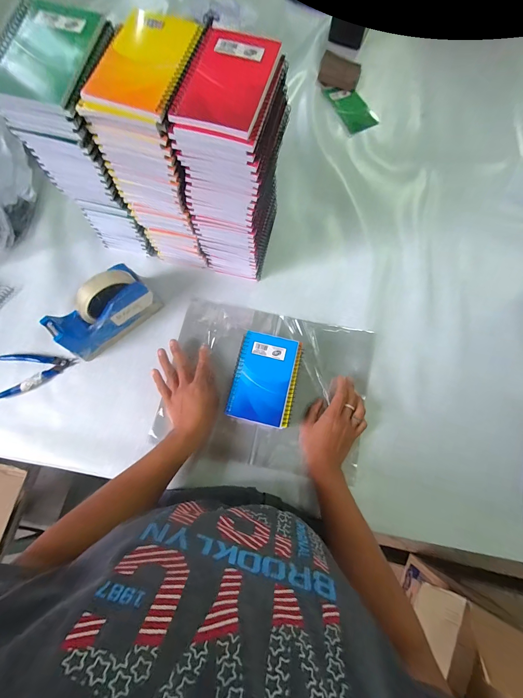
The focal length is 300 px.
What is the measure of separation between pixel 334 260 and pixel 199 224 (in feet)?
0.867

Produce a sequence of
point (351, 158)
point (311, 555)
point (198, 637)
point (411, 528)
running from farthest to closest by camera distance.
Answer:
point (351, 158) > point (411, 528) > point (311, 555) > point (198, 637)

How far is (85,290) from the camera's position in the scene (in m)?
0.419

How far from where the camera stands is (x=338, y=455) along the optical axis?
1.440 feet

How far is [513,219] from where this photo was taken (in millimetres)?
610

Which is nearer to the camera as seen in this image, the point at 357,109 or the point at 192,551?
the point at 192,551

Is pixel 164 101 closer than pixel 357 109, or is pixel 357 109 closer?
pixel 164 101

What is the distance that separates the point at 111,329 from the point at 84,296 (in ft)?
0.252

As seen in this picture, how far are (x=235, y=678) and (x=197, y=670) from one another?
0.075 feet

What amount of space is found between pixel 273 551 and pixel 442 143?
2.655ft

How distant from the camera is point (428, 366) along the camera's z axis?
1.667 ft

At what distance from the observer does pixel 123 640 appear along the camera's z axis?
0.566 feet

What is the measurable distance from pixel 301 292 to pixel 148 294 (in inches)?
10.42

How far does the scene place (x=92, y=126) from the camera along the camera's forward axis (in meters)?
0.316

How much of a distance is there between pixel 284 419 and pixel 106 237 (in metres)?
0.445

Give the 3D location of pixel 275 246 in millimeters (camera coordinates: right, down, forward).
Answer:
(27, -191, 564)

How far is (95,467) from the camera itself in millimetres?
464

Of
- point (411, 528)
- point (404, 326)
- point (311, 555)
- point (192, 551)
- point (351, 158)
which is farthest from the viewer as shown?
point (351, 158)

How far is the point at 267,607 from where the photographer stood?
0.210 meters

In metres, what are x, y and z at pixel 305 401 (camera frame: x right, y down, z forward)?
(0.073, 0.088, 0.500)

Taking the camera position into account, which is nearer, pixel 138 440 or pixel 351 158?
pixel 138 440

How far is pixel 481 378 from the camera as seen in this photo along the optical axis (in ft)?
1.627

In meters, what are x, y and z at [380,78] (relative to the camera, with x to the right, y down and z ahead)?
(0.272, -0.618, 0.687)
